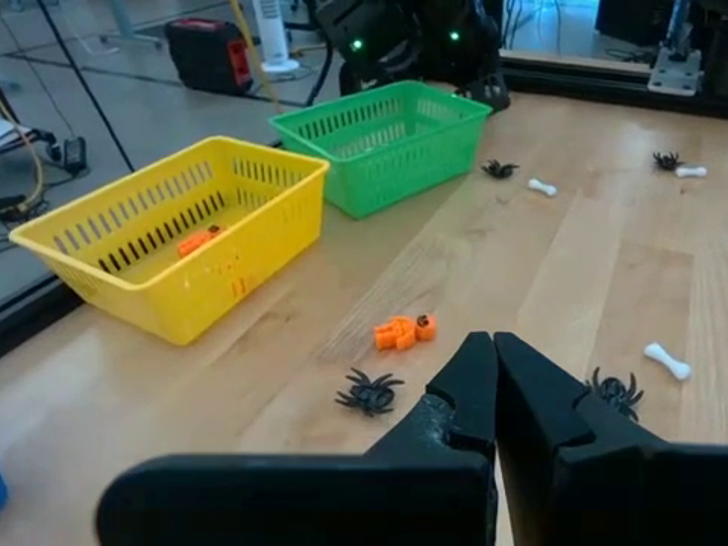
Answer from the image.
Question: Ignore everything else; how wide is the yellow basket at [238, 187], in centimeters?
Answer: 15.8 centimeters.

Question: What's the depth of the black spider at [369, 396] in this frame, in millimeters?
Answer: 242 millimeters.

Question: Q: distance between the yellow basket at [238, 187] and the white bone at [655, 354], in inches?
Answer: 12.3 inches.

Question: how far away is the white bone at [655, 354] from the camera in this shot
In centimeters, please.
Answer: 26.1 centimeters.

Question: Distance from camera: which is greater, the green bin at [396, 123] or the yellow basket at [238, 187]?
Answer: The green bin.

